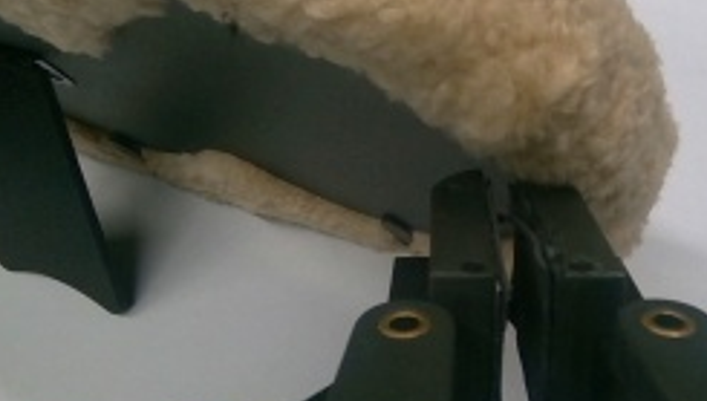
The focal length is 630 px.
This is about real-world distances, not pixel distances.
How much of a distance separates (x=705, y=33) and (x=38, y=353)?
23.7cm

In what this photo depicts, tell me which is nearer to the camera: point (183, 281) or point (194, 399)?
point (194, 399)

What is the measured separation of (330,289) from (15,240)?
92 mm

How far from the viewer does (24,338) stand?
18.9 centimetres

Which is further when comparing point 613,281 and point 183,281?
point 183,281

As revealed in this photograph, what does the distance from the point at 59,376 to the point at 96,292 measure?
2.3cm

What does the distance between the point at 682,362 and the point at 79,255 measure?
0.547 ft

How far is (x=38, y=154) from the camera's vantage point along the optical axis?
177 millimetres

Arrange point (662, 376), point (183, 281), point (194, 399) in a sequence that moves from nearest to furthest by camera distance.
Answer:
point (662, 376) < point (194, 399) < point (183, 281)

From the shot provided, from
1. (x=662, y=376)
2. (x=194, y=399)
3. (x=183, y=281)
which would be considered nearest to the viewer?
(x=662, y=376)

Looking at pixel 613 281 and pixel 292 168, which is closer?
pixel 613 281

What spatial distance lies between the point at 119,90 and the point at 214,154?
0.102 ft

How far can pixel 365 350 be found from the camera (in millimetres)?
66

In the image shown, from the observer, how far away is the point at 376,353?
0.065 meters

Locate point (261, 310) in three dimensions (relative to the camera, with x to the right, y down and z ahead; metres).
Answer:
(-0.025, 0.030, 0.180)

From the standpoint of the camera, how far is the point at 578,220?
0.084 metres

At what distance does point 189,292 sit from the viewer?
0.618 feet

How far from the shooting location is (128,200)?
0.214 m

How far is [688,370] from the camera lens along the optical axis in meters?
0.058

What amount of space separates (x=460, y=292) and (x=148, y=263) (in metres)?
0.143

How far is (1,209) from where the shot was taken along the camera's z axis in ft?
0.628

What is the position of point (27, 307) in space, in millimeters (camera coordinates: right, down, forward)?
(-92, 30, 196)

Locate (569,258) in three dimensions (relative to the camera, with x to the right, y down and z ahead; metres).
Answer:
(0.027, 0.007, 0.076)
